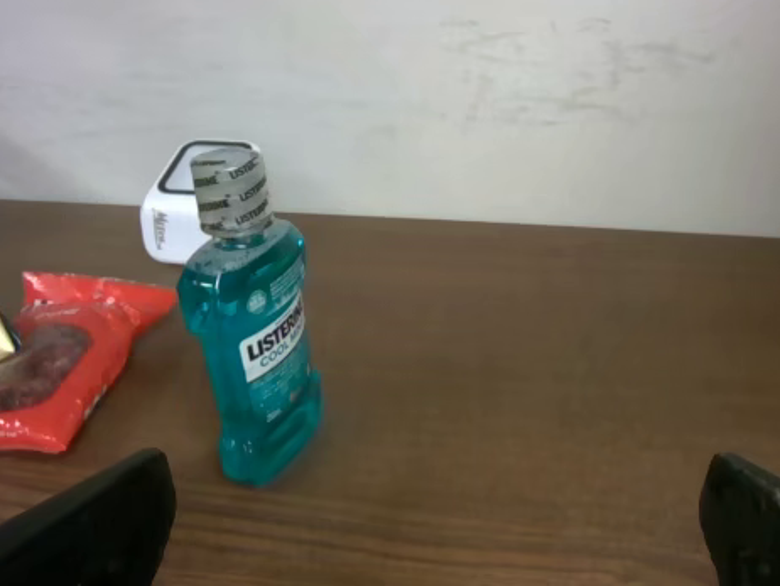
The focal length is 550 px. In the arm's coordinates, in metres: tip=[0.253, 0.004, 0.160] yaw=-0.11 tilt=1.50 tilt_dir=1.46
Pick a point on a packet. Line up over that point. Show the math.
Packet: pixel (9, 406)
Spot straight below the gripper: below the picture
Offset right in the picture ≈ -0.241 m
Offset up in the picture ≈ 0.167 m
Picture right, in the arm's axes = (cos(yaw), sin(yaw)) = (cos(-0.11), sin(-0.11)) = (0.994, -0.110)
Picture up, in the arm's axes = (-sin(yaw), cos(yaw)) = (0.110, 0.994)
Move = offset right × picture right + offset up × picture up = -0.241 × (0.994, -0.110) + 0.167 × (0.110, 0.994) = (-0.221, 0.193) m
New position = tip + move = (0.253, 0.004) + (-0.221, 0.193) = (0.032, 0.197) m
Distance to move = √((-0.221)² + 0.193²) = 0.293 m
Lined up to begin with (within 0.02 m)? 0.293 ≥ 0.02, so no
